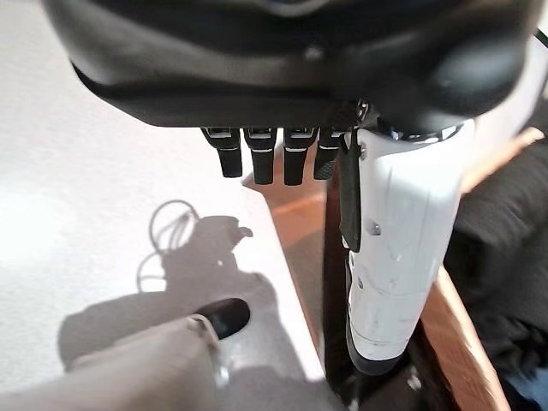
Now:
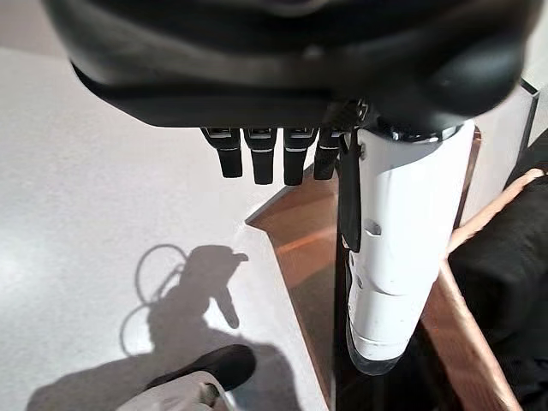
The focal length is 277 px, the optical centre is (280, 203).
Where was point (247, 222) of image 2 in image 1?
[243, 183]
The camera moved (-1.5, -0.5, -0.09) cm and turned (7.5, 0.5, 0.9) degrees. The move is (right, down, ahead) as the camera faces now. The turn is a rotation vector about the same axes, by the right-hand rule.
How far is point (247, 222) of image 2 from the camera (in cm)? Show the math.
Match in image 1: (243, 183)
Lens distortion: small
Corrected for the turn = (243, 183) rotated by (-7.5, -0.5, -0.9) degrees = (241, 220)
Disparity in x = 241 - 247 = -6 px, too small to triangulate
Estimated depth ~ 66.6 cm
